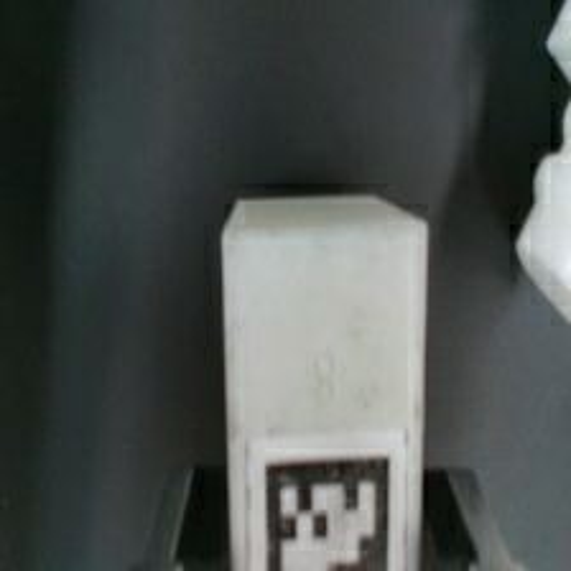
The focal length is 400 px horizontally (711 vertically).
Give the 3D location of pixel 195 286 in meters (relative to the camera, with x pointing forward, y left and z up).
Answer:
(0.098, 0.023, -0.001)

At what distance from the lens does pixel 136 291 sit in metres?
0.098

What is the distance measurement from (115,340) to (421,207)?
7.6 cm

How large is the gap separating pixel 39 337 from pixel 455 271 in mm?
101

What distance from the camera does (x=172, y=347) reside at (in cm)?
10.0

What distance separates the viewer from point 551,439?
10.4 cm

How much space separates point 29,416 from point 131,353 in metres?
0.027

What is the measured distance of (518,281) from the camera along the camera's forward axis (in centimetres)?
9.9

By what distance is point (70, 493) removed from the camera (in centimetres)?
10.4

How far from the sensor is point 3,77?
8.9 cm

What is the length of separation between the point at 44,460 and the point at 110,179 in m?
0.045

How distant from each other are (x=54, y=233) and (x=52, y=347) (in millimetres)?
16

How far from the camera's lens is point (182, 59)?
0.298ft

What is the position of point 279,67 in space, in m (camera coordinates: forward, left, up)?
(0.091, 0.002, 0.027)

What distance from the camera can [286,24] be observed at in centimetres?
9.0

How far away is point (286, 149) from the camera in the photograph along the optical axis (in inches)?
3.70

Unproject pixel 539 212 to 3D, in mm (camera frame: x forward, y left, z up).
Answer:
(89, -55, 8)

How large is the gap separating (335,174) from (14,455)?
90 mm
